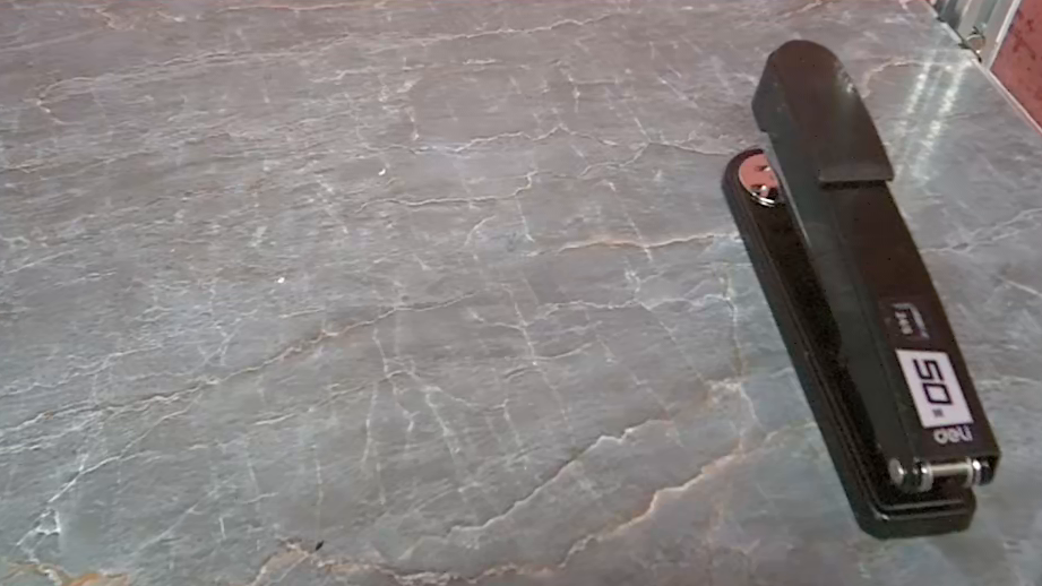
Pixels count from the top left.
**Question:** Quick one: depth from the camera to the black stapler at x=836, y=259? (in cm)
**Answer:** 22.4 centimetres.

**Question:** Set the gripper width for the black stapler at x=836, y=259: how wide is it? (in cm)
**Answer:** 5.1 centimetres.

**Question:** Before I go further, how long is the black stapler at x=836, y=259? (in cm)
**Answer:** 14.5 centimetres.

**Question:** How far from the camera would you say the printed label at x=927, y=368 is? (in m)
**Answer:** 0.201 metres.

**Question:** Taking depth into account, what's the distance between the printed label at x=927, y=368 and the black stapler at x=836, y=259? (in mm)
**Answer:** 38 millimetres.

